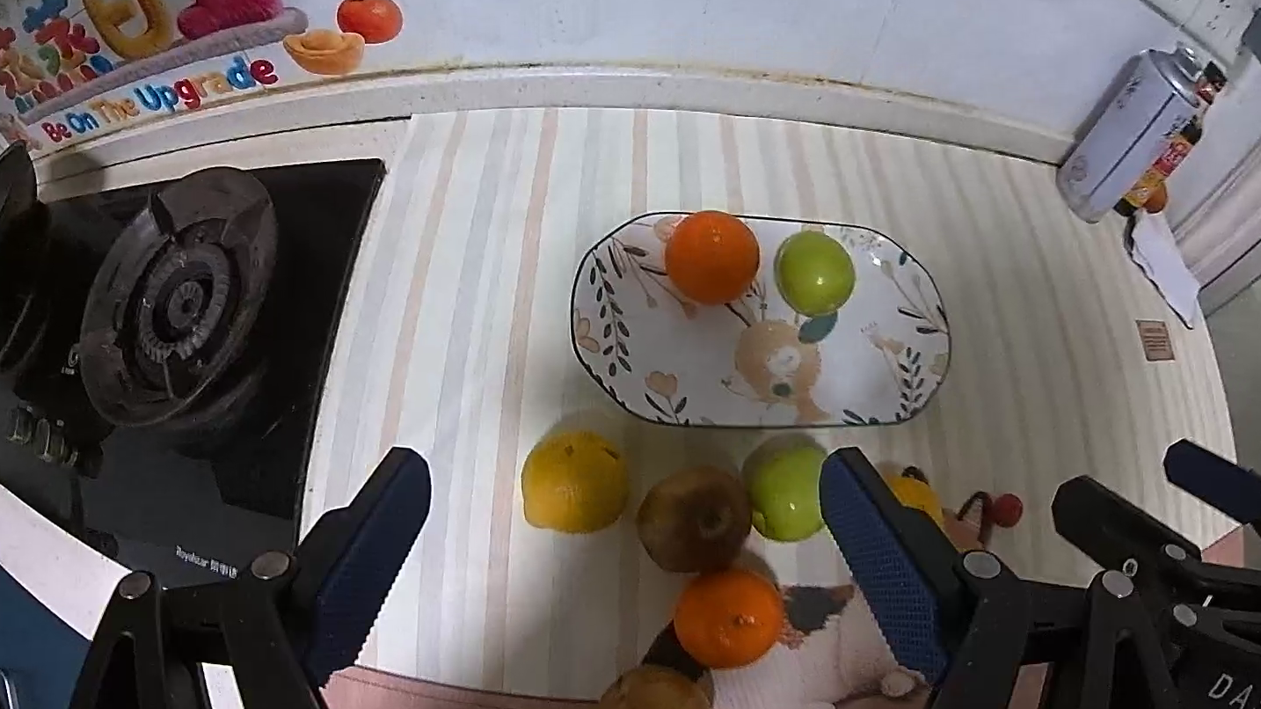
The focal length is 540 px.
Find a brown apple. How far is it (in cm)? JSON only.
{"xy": [694, 518], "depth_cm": 26.9}
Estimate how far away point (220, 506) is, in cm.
30.0
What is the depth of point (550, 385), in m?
0.36
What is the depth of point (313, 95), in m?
0.44
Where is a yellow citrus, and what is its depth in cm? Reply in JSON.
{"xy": [575, 478], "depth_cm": 27.5}
